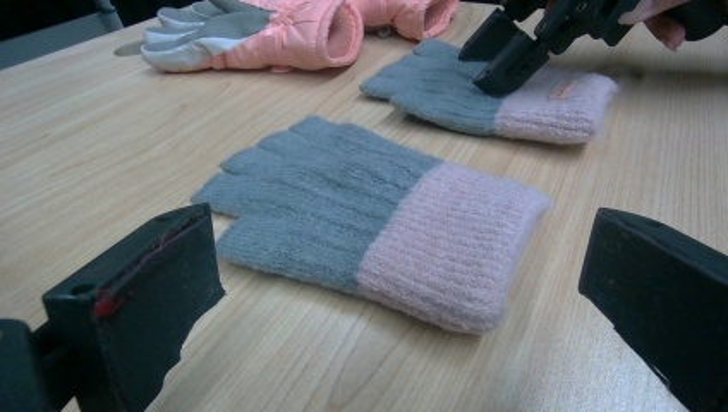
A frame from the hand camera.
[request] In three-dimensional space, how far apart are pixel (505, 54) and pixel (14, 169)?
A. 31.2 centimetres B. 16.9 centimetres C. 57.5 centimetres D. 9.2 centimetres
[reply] A. 31.2 centimetres
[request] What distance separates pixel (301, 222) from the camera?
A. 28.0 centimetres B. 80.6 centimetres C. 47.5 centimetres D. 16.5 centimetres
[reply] D. 16.5 centimetres
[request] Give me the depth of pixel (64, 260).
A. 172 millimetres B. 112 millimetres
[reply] A. 172 millimetres
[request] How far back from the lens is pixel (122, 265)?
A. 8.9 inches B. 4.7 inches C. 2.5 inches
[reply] C. 2.5 inches
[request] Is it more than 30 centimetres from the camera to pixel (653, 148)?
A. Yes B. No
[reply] B. No
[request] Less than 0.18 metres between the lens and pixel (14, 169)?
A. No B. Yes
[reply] A. No
